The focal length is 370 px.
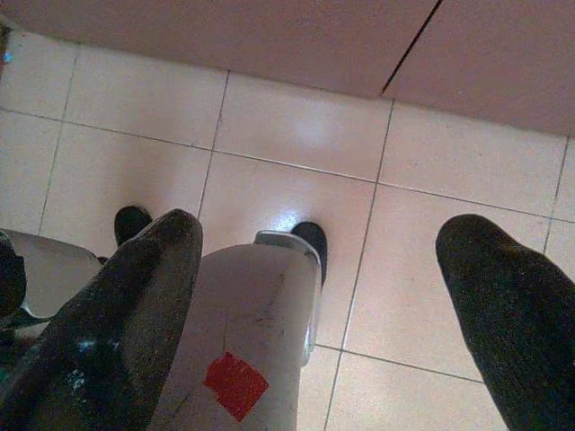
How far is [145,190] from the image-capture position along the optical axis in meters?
0.63

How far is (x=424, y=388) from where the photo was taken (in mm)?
604

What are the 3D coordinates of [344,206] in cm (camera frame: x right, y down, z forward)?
(9.7, -0.6, 61.1)

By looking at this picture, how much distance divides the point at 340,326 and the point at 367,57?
420mm

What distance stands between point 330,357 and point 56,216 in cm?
53.7

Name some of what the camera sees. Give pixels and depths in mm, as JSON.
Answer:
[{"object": "floor", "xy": [297, 171], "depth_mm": 615}]

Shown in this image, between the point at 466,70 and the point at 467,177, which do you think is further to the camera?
the point at 467,177

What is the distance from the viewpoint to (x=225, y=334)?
0.392 ft

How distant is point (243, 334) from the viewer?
0.399 ft

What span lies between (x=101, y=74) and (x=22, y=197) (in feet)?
0.84

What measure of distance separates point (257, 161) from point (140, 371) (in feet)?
1.86

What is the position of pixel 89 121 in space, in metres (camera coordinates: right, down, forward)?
(-0.345, -0.154, 0.630)

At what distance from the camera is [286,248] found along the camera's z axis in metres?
0.27

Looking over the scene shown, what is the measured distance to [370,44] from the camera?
0.41 m

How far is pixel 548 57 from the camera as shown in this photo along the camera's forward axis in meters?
0.37

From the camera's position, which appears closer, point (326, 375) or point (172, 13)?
point (172, 13)

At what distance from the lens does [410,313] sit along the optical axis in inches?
23.81

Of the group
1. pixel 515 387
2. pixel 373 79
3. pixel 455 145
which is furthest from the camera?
pixel 455 145
